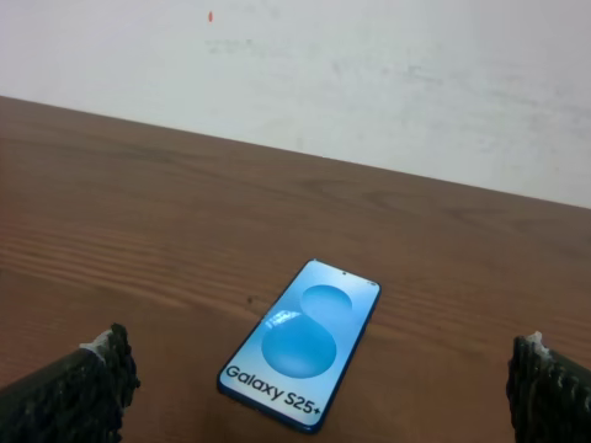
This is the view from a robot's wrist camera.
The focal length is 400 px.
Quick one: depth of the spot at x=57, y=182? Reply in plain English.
The spot at x=57, y=182 has a depth from the camera of 17.7 inches.
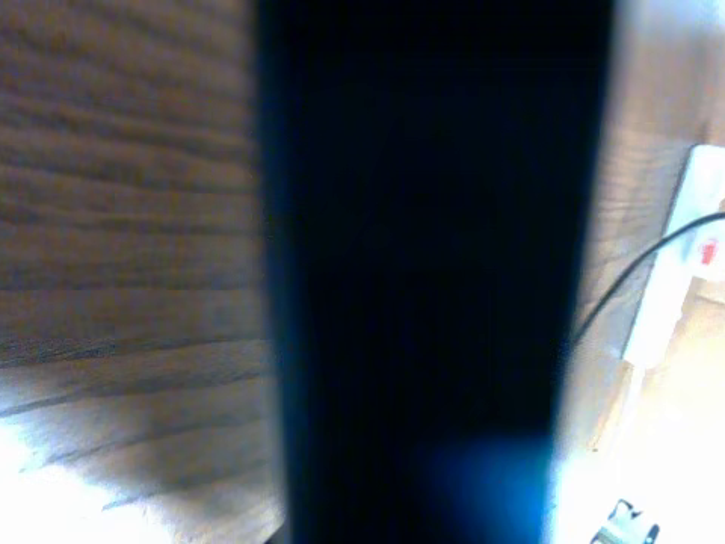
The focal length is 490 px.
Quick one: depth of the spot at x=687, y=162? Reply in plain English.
The spot at x=687, y=162 has a depth from the camera of 15.4 inches.
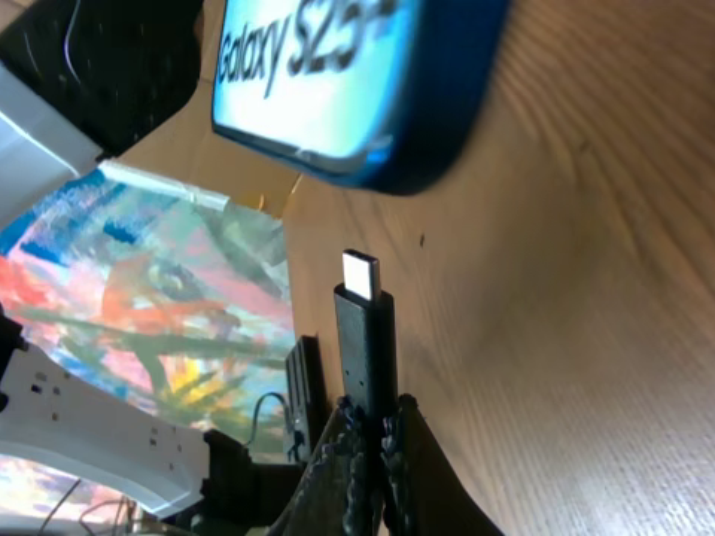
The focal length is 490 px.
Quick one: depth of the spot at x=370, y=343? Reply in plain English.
The spot at x=370, y=343 has a depth from the camera of 3.3 inches.
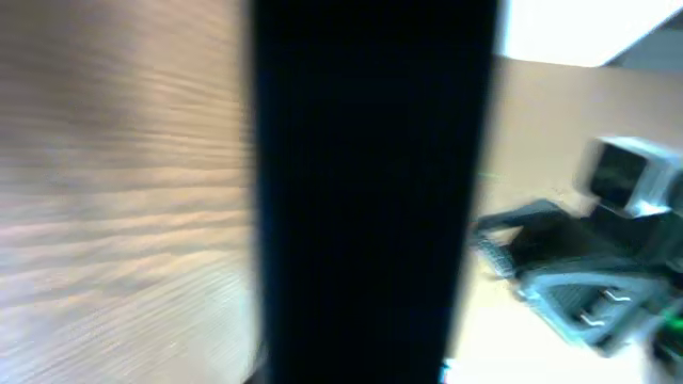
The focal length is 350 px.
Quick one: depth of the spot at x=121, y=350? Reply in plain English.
The spot at x=121, y=350 has a depth from the camera of 7.7 inches.
